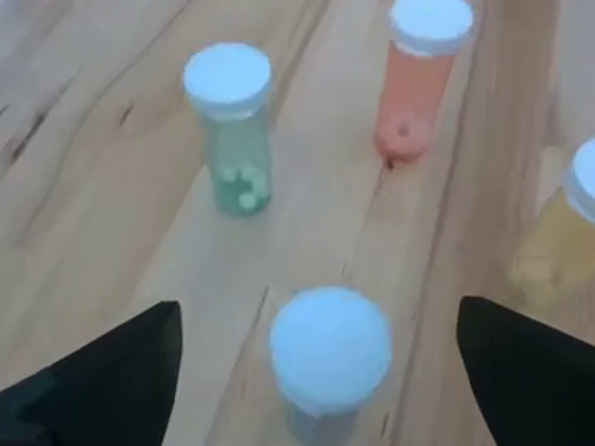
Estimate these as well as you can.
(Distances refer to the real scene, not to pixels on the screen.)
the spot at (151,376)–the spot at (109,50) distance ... 21.5 cm
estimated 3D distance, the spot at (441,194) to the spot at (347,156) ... 4.1 cm
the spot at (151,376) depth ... 8.5 cm
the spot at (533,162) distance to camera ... 21.8 cm
